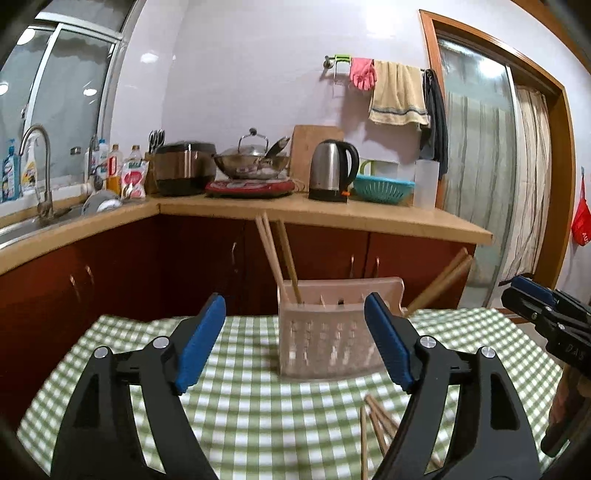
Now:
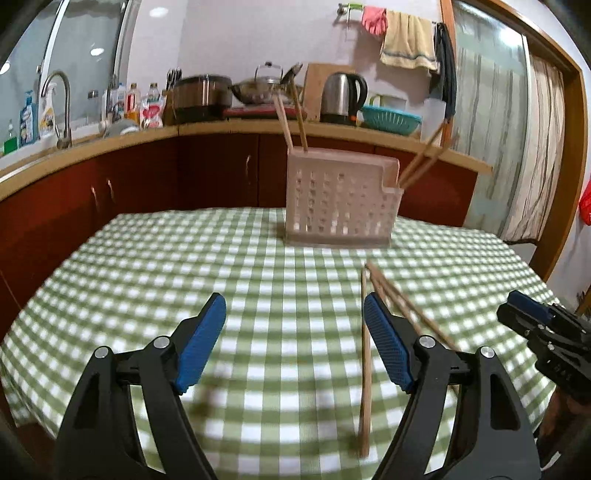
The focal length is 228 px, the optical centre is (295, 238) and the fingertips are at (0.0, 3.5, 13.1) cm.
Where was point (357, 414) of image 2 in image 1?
out of view
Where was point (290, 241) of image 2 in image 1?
[286, 377]
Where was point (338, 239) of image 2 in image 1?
[336, 375]
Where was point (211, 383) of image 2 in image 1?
out of view
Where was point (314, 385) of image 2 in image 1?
out of view
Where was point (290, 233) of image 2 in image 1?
[286, 373]
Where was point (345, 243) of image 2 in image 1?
[343, 375]
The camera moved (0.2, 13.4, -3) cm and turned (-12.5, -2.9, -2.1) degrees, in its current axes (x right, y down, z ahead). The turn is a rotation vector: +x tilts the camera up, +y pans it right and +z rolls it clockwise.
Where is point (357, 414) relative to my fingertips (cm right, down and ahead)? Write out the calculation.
In image 1: out of view, so can't triangulate
Depth ≈ 13.7 cm
Right of the camera ≈ 4.9 cm
Down from the camera ≈ 14.2 cm
Offset = (right, down, depth) − fingertips = (4.9, 14.2, 13.7) − (0.0, 3.5, 13.1) = (4.9, 10.7, 0.6) cm
Between the fingers? no
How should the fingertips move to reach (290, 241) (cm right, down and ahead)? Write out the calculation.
In image 1: (286, 377)
Lens distortion: too large to triangulate
Depth ≈ 36.1 cm
Right of the camera = (x − centre x) × depth / focal length = (290 − 295) × 36.1 / 228 = -0.8 cm
Down from the camera = (y − centre y) × depth / focal length = (241 − 238) × 36.1 / 228 = 0.5 cm
Offset = (right, down, depth) − fingertips = (-0.8, 0.5, 36.1) − (0.0, 3.5, 13.1) = (-0.8, -3.0, 23.0) cm
Between the fingers? no
